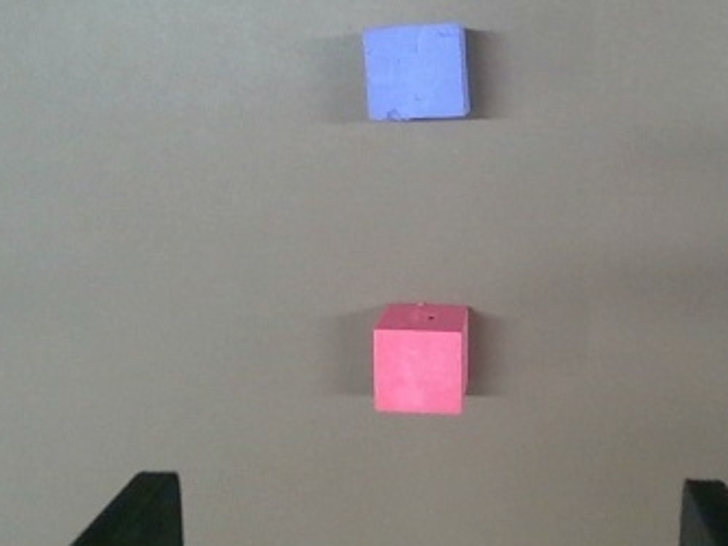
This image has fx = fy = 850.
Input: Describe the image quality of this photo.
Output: The photo is slightly soft and grainy, with muted lighting.
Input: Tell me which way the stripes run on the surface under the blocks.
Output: It's plain, with no stripes.
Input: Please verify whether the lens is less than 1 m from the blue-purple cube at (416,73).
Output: Yes.
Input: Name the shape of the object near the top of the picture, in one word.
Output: Cube
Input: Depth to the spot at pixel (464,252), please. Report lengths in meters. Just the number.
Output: 0.613
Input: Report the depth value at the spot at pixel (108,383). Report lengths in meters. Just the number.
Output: 0.691
